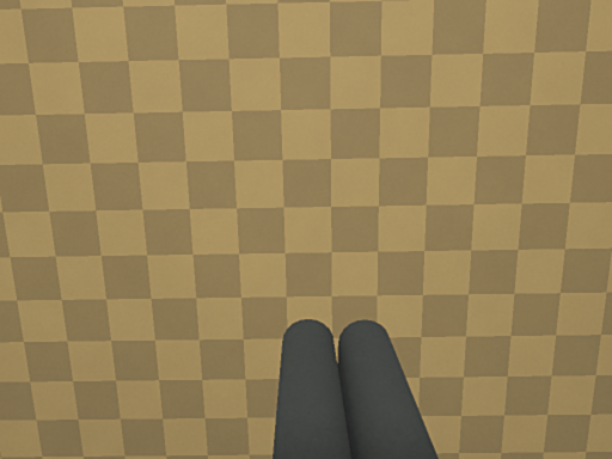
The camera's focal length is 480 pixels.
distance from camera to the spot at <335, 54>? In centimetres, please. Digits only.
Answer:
30.9
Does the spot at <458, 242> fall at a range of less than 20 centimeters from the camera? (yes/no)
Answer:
no
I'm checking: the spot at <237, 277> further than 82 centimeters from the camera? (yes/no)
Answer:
no
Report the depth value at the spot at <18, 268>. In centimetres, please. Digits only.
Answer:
34.3
